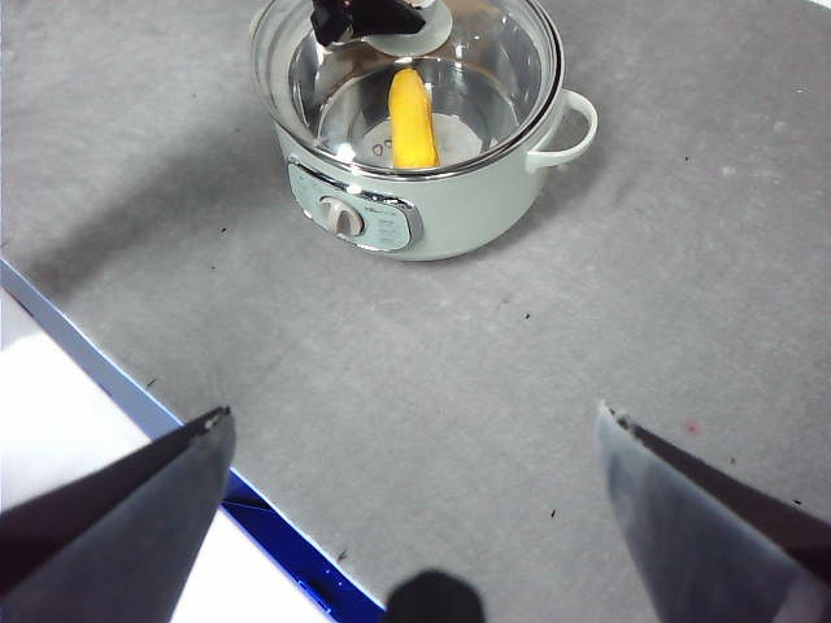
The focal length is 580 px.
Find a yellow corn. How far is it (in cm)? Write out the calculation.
Position in the image: (412, 120)
Edges: (390, 121), (431, 116)
Size in the image = √((431 - 390)² + (121 - 116)²) = 41 px
Physical size ≈ 3.7 cm
Depth = focal length × physical size / size in the image = 580 × 3.7 / 41 = 52.3 cm
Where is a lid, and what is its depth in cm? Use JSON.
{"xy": [507, 66], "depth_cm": 52.1}
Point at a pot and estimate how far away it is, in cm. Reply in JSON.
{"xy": [429, 214], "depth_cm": 45.5}
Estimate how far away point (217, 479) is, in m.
0.117
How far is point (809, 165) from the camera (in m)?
0.578
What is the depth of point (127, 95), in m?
0.642
